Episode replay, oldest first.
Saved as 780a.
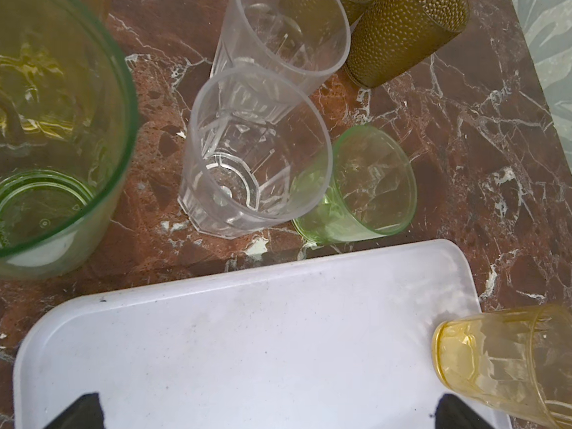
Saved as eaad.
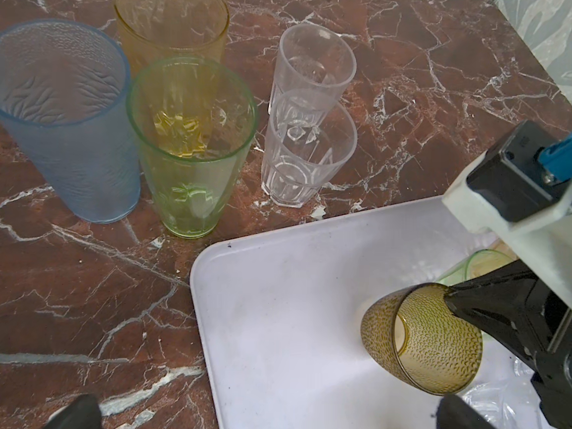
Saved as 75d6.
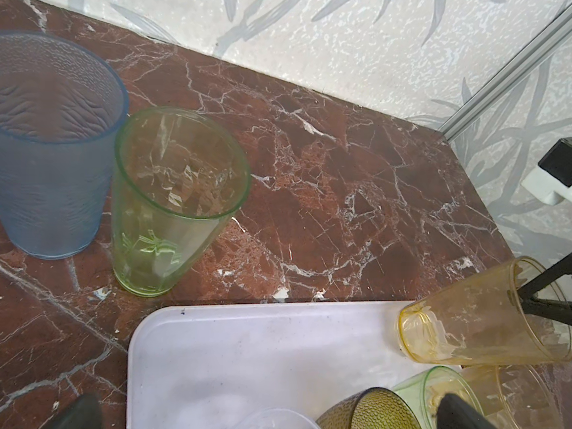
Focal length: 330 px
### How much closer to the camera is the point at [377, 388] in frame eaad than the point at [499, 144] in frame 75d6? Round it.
19in

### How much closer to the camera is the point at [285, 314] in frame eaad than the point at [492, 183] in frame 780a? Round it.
5in

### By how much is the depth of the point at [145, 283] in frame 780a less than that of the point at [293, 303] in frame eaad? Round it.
4in

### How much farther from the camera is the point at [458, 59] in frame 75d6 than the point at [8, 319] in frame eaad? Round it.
18in

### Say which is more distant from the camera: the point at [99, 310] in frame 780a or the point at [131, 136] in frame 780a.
the point at [99, 310] in frame 780a

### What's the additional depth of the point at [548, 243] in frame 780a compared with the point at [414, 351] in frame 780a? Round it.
6in

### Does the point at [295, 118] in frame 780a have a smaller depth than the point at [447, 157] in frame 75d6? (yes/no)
yes

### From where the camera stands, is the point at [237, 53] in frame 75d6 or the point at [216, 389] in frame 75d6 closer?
the point at [216, 389] in frame 75d6

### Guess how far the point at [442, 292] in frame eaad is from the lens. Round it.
11in

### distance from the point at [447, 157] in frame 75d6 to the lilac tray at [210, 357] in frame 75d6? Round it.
27in

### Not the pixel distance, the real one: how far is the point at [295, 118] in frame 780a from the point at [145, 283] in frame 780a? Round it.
6in

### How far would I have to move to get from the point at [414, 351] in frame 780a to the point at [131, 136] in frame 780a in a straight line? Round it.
12in

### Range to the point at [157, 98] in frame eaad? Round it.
9in

